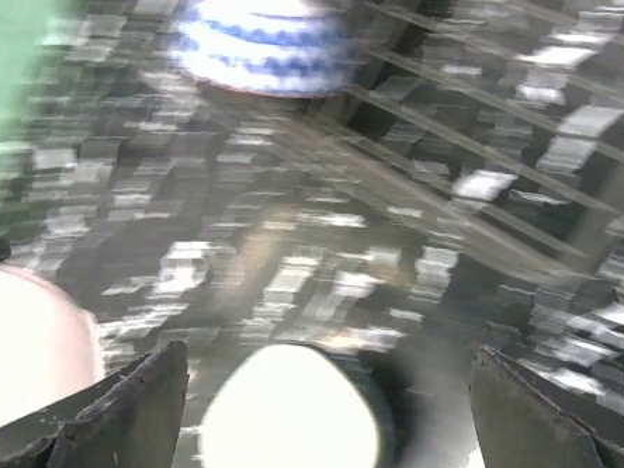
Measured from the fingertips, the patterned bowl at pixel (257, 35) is 25cm away.
